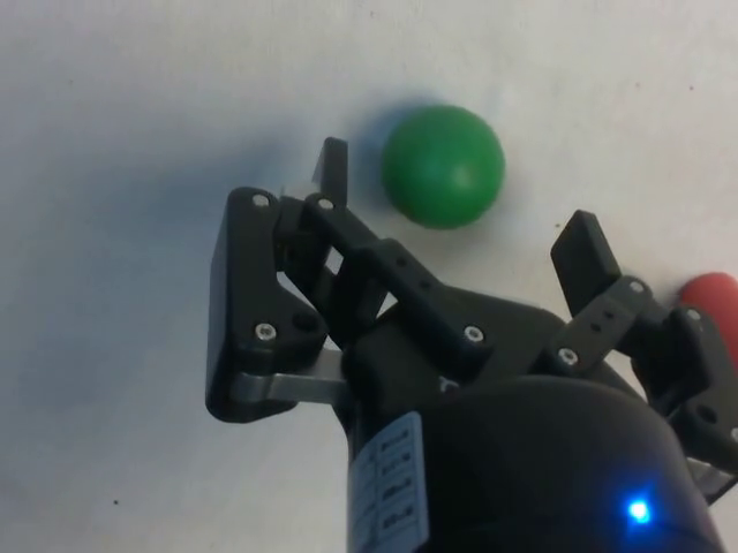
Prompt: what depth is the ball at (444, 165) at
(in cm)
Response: Estimated at 23.8 centimetres.

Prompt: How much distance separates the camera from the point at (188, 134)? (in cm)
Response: It's 27.0 centimetres away.

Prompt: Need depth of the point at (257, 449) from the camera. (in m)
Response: Estimated at 0.387 metres.

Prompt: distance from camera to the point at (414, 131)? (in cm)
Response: I'd say 24.4 centimetres.

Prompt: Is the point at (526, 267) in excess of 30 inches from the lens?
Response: nope

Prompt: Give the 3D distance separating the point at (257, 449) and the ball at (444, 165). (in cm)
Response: About 21.7 centimetres apart.

